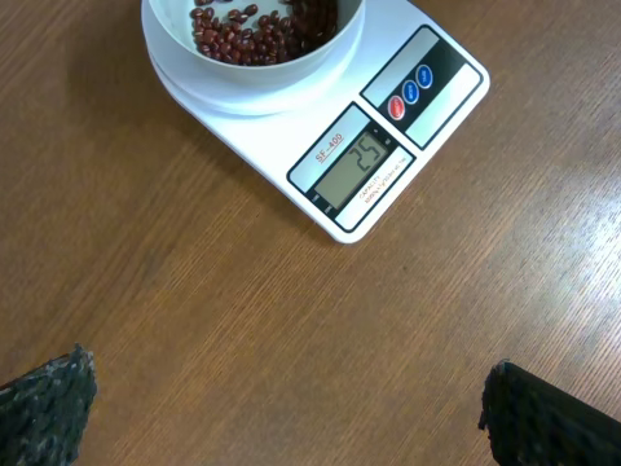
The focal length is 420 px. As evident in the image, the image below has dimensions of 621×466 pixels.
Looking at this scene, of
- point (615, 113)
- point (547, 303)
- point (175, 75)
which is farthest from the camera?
point (615, 113)

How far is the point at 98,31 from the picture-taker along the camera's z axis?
12.10 inches

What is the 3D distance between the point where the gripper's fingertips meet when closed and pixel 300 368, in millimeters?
185

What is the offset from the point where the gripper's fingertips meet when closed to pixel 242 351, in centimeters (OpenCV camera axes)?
(-4.0, 4.3, 17.8)

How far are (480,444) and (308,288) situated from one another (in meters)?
0.146

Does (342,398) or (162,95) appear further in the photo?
(162,95)

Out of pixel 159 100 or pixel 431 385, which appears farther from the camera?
pixel 159 100

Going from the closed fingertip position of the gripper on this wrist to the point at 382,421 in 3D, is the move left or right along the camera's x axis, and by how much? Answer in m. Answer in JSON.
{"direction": "right", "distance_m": 0.050}

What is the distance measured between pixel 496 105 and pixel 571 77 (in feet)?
0.193

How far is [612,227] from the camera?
288 millimetres

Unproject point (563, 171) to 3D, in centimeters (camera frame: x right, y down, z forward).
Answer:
(17.4, -4.2, 29.3)

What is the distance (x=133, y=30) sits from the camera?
30.8cm

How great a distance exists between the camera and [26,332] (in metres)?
0.273

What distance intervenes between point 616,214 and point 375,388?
20.1 centimetres

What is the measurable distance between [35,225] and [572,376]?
37.3cm

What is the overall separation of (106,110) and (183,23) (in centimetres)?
9.2

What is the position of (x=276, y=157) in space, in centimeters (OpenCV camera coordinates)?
(-2.2, -4.8, 26.9)

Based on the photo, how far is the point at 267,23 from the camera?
0.256m

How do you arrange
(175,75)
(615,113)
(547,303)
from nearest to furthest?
(175,75)
(547,303)
(615,113)

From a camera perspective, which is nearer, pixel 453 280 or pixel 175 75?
pixel 175 75

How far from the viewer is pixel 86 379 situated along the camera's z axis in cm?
9.2

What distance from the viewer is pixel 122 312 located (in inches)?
10.86

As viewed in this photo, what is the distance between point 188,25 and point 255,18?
42 mm

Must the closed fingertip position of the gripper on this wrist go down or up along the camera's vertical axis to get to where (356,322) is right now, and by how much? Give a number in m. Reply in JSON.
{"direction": "down", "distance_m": 0.025}

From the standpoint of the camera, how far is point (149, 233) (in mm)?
284

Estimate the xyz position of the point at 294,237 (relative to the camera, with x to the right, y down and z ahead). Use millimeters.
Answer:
(-11, 3, 285)

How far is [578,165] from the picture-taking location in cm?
29.4
